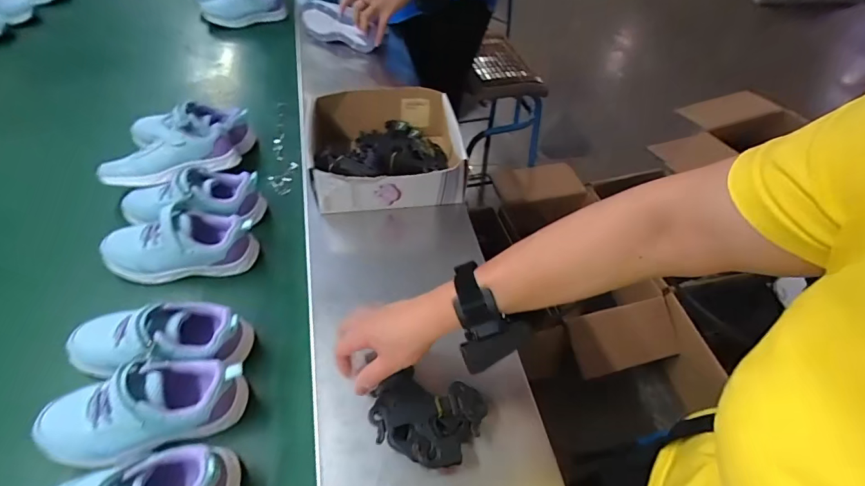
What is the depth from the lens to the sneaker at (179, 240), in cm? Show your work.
Opposite edges: (99, 252), (254, 236)
Real size across the view ≈ 20.7 cm
Size in the image = √((254 - 99)² + (252 - 236)²) = 156 px
Focal length ≈ 430 px
Distance = focal length × real size / size in the image = 430 × 20.7 / 156 = 57.1 cm
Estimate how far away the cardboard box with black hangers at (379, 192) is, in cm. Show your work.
Opposite edges: (309, 149), (465, 148)
Real size across the view ≈ 24.6 cm
Size in the image = √((465 - 309)² + (149 - 148)²) = 156 px
Distance = focal length × real size / size in the image = 430 × 24.6 / 156 = 67.8 cm
